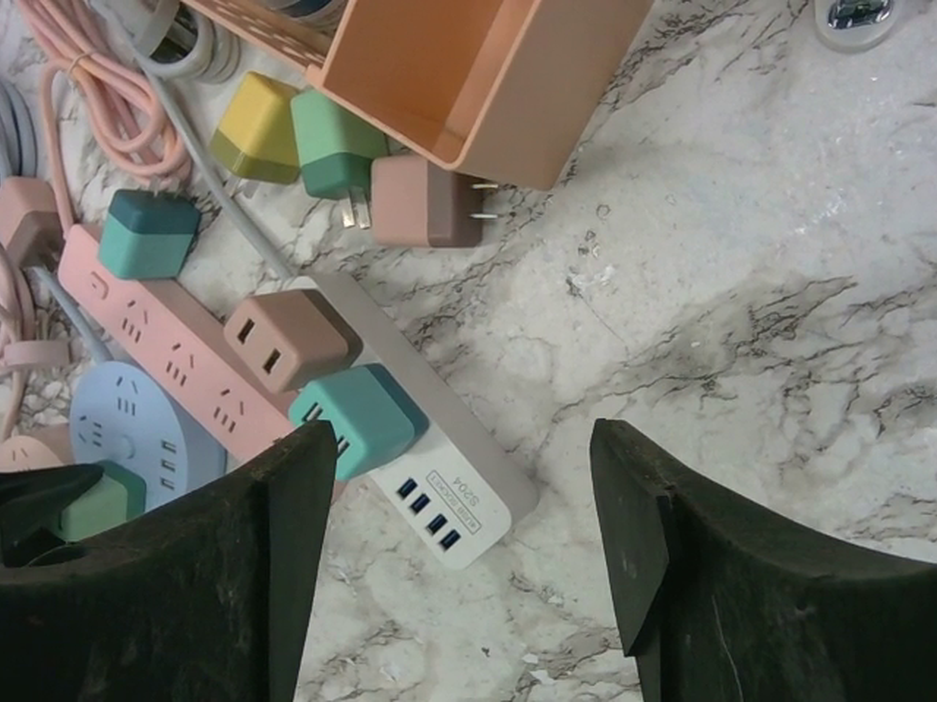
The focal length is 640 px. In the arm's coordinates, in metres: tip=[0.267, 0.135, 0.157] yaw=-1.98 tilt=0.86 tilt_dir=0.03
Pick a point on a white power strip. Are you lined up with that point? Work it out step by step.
White power strip: at (454, 490)
Where the gripper would land if lowered vertically: (622, 361)
Gap right in the image ~ -0.069 m
Gap up in the image ~ -0.059 m
Image right, in the arm's axes = (cos(yaw), sin(yaw)) = (cos(-1.98), sin(-1.98)) = (-0.398, -0.917)
Image up, in the arm's axes = (-sin(yaw), cos(yaw)) = (0.917, -0.398)
Move = gap right * image right + gap up * image up = -0.069 * (-0.398, -0.917) + (-0.059) * (0.917, -0.398) = (-0.027, 0.087) m
Target = tip + move = (0.267, 0.135) + (-0.027, 0.087) = (0.240, 0.222) m
Distance to move = sqrt((-0.027)**2 + 0.087**2) = 0.091 m
Lined up (within 0.02 m)? 0.091 >= 0.02, so no
